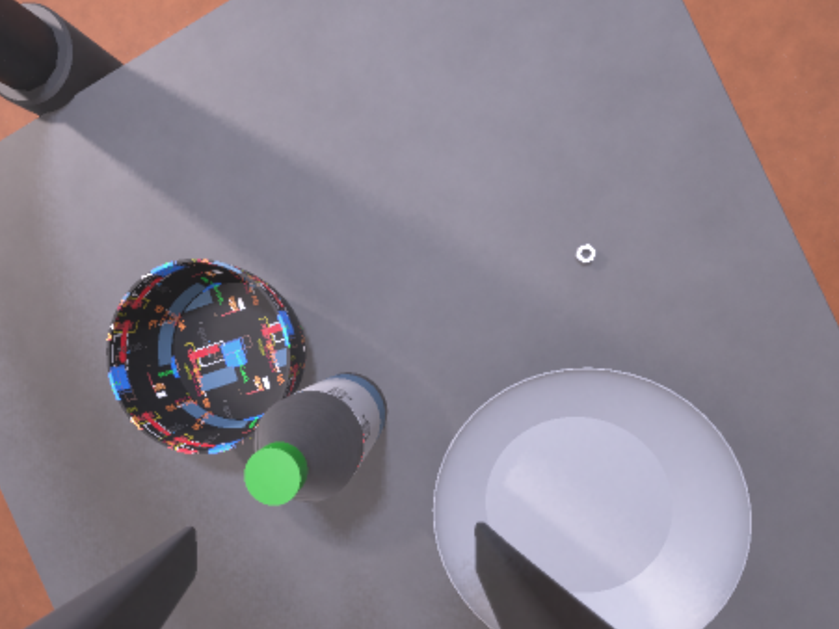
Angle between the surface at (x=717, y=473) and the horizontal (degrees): 36
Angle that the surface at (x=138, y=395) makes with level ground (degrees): 87
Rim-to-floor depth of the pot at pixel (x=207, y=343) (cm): 7.2
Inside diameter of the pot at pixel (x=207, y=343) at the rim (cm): 14.2
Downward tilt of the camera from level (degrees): 86
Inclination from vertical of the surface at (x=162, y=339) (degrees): 15
